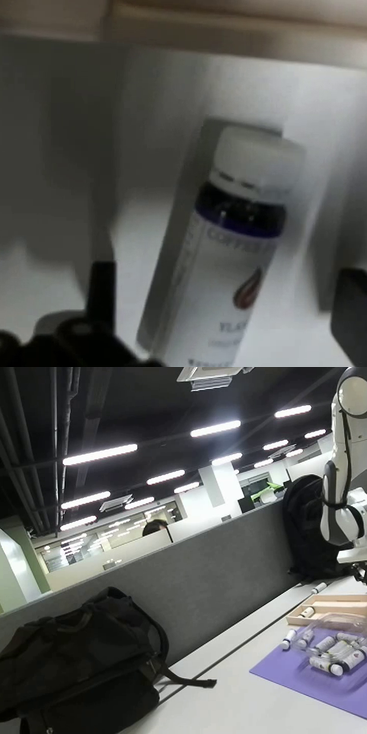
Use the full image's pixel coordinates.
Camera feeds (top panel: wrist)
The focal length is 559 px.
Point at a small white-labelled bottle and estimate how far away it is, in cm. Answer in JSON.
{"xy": [215, 298], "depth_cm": 14.8}
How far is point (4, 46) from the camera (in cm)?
13.9
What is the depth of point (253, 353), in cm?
17.8
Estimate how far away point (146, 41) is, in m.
0.120
